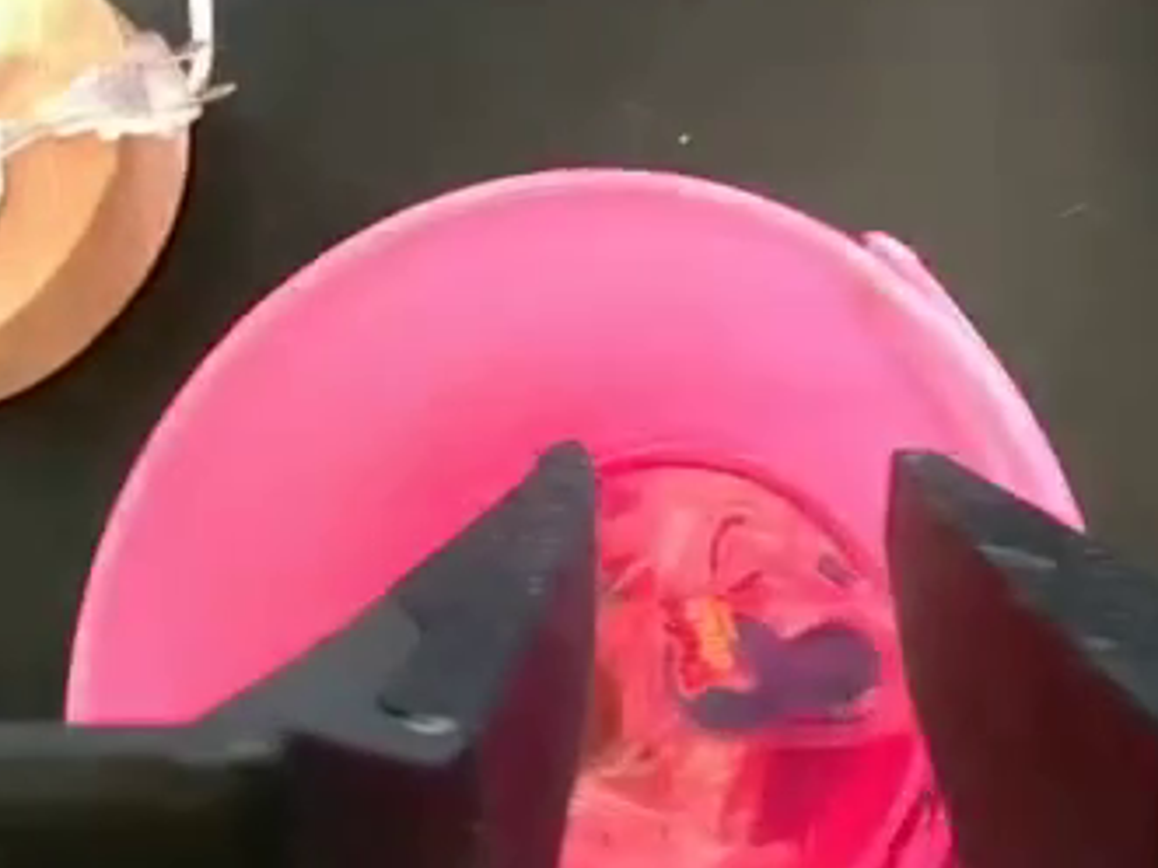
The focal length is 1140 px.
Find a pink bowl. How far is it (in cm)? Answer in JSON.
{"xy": [620, 313], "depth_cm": 20.5}
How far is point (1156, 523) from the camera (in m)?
0.255
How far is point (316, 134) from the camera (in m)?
0.334
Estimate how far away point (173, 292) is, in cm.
32.7
